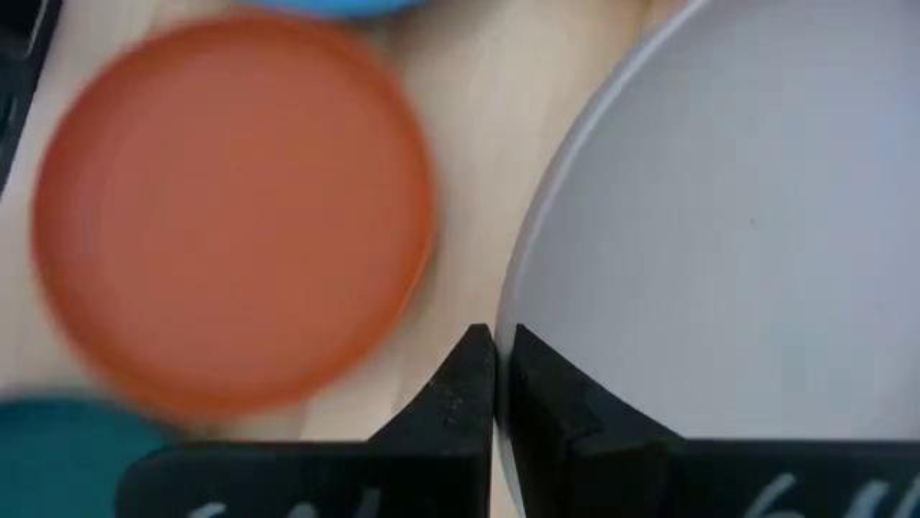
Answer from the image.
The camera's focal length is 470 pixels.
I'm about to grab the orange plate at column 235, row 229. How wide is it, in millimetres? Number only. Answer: 202
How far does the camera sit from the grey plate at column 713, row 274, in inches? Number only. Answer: 5.0
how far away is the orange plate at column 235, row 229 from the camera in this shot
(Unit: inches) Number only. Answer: 9.7
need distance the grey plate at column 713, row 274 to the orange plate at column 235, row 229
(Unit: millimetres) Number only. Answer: 224
